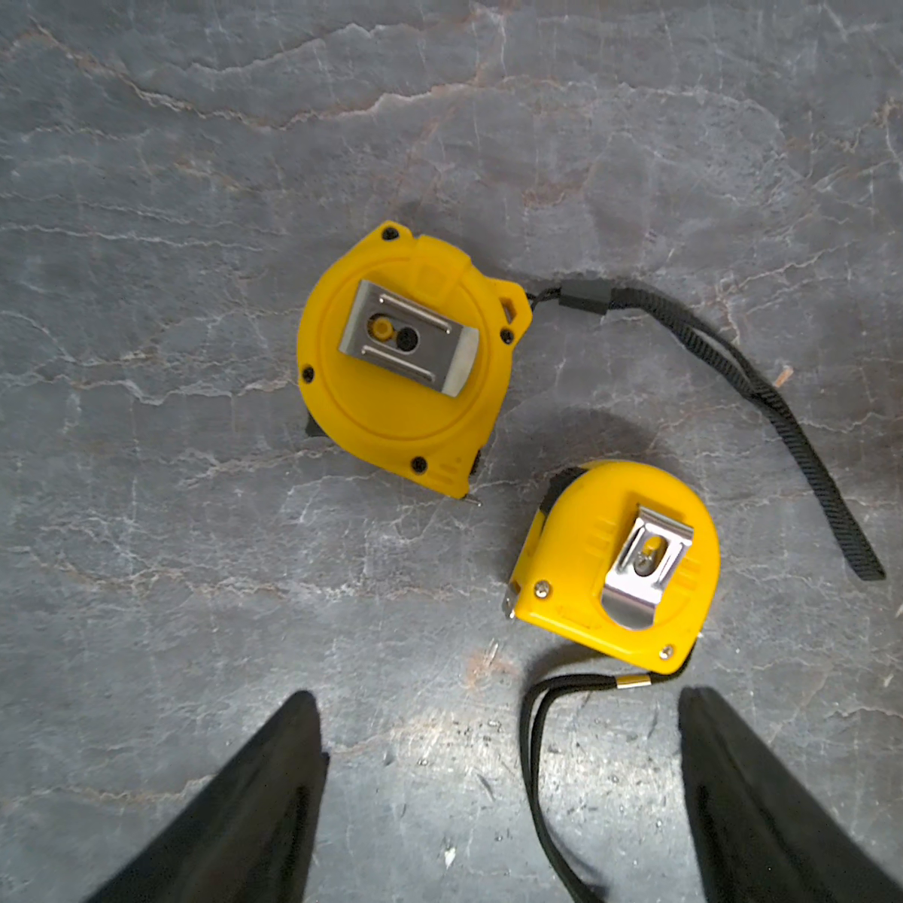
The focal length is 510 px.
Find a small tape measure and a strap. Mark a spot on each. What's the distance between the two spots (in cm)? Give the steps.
Small tape measure: at (615, 572), depth ≈ 14.7 cm
Strap: at (595, 296), depth ≈ 16.1 cm
Offset in the image plane ≈ 7.9 cm
Depth offset = 16.1 - 14.7 = 1.4 cm
Total distance = √(offset in the image plane² + depth offset²) = √(7.9² + 1.4²) = 8.0 cm
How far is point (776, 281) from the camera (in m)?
0.178
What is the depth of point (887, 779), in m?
0.187
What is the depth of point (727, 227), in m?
0.175
